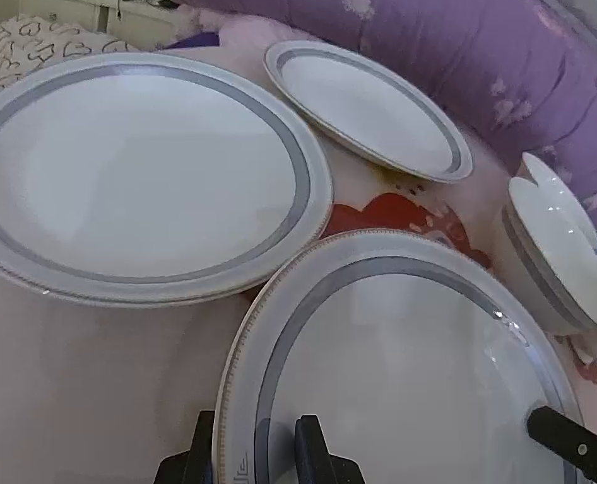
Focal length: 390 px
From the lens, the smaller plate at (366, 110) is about 11.8 in away.
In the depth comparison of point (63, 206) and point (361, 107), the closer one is point (63, 206).
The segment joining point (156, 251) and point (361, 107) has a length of 8.5 in.
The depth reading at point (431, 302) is 6.2 in.
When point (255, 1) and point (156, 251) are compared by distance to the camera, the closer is point (156, 251).
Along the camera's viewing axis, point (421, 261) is 6.2 in out.
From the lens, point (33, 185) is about 5.5 in away.
